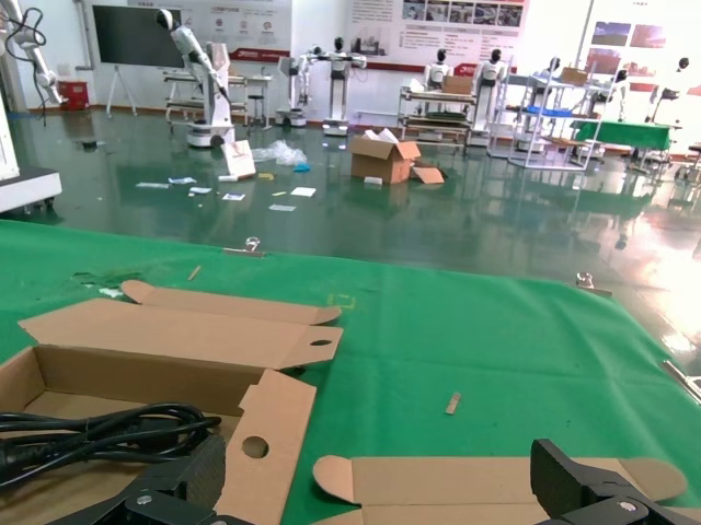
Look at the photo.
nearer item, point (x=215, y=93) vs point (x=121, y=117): point (x=215, y=93)
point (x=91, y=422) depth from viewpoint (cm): 34
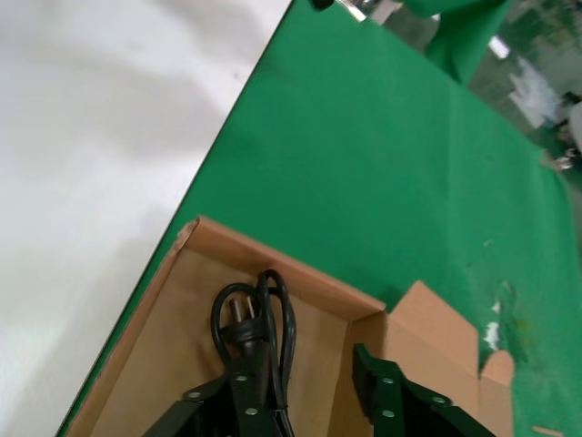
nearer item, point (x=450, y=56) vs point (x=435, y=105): point (x=435, y=105)
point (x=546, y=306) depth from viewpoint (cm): 50
